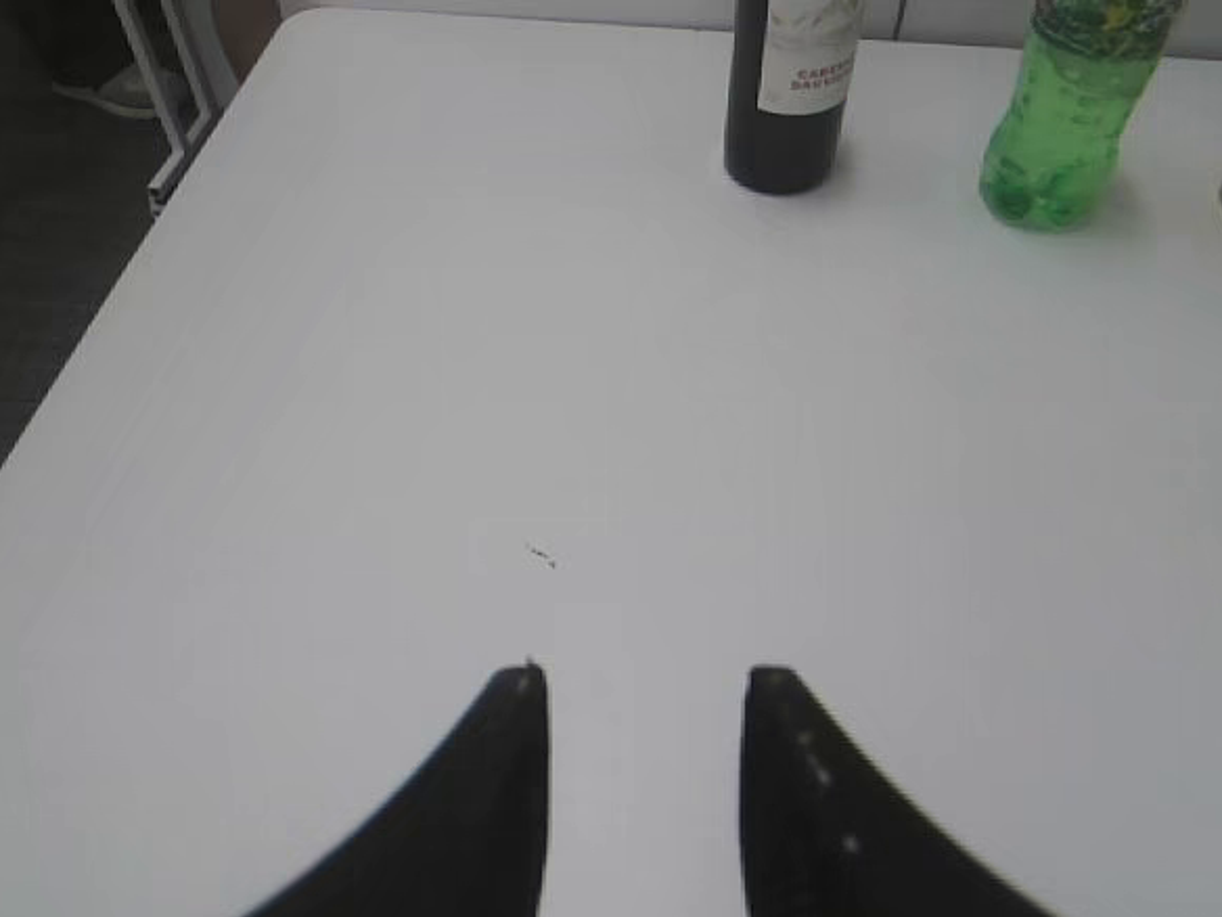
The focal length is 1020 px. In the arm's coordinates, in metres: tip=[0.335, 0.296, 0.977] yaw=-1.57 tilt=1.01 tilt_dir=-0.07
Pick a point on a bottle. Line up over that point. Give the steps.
Bottle: pixel (1093, 51)
Spot straight below the gripper: below the image
Offset right in the image ≈ 0.201 m
Offset up in the image ≈ 0.358 m
Image right, in the arm's axes = (cos(yaw), sin(yaw)) = (cos(-1.57), sin(-1.57)) = (0.001, -1.000)
Image up, in the arm's axes = (-sin(yaw), cos(yaw)) = (1.000, 0.001)
Move = offset right × image right + offset up × image up = 0.201 × (0.001, -1.000) + 0.358 × (1.000, 0.001) = (0.358, -0.201) m
New position = tip + move = (0.335, 0.296) + (0.358, -0.201) = (0.693, 0.095) m
Distance to move = √(0.358² + (-0.201)²) = 0.411 m
Lined up to begin with (within 0.02 m)? 0.411 ≥ 0.02, so no
